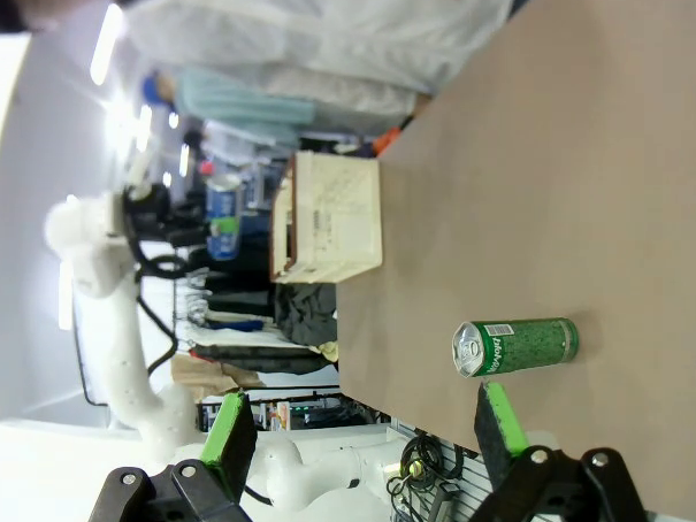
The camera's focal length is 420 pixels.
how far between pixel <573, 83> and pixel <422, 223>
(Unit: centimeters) 39.1 cm
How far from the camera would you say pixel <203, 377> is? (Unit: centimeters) 181.7 cm
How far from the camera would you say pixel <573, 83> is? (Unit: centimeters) 38.8 cm
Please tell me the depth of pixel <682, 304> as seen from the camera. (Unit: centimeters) 26.6 cm
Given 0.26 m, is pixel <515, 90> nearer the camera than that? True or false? False
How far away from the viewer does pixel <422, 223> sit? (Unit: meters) 0.738 m
